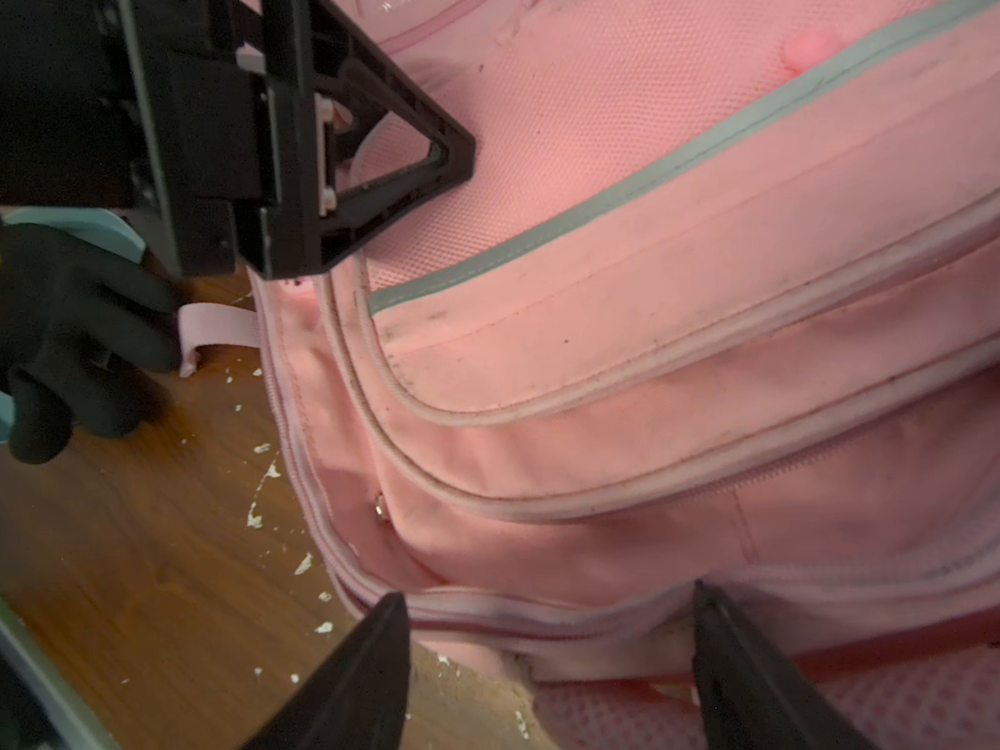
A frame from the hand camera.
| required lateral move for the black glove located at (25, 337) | left |
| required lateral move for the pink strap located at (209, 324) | left |
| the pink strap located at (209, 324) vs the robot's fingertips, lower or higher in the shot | higher |
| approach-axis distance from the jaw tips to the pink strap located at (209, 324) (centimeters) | 16.7 |
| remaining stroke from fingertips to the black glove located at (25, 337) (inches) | 6.1 |
